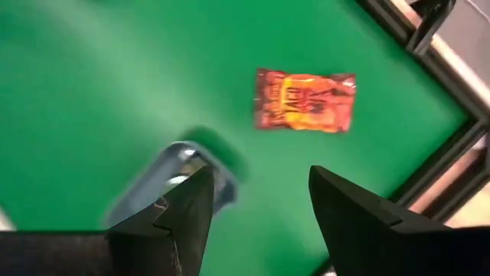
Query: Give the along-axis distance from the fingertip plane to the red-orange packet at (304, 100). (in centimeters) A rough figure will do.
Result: 22 cm.
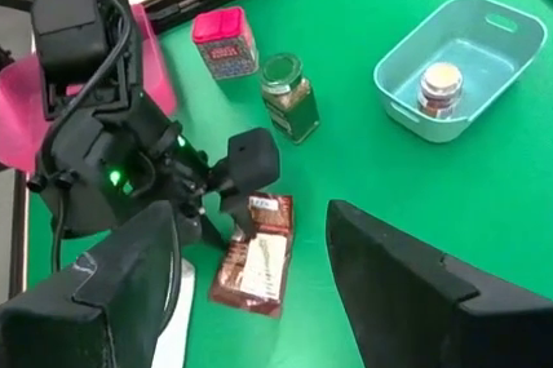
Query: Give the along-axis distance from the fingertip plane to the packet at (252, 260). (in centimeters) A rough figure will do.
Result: 27 cm.
